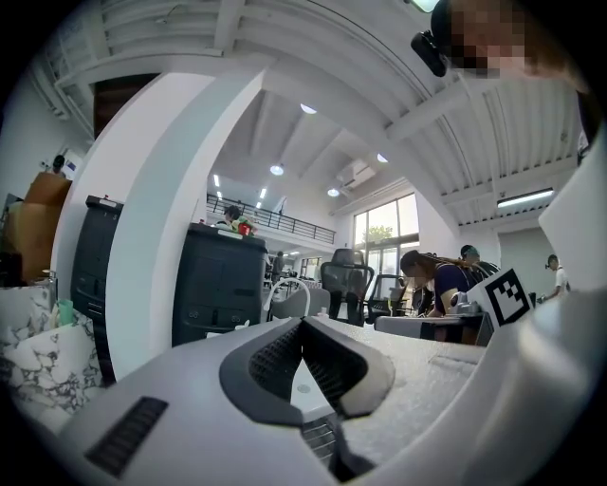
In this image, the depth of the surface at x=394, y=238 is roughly 5.16m.
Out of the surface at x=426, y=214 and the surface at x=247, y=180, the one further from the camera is the surface at x=247, y=180.
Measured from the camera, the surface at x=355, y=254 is 1.34m away.
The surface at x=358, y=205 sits 6.43m from the camera.
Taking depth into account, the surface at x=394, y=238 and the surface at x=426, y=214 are 1.59m apart.
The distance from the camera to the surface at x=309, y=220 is 7.08m.
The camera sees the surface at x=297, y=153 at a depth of 5.13m.
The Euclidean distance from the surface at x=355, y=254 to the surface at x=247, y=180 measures 5.91m.
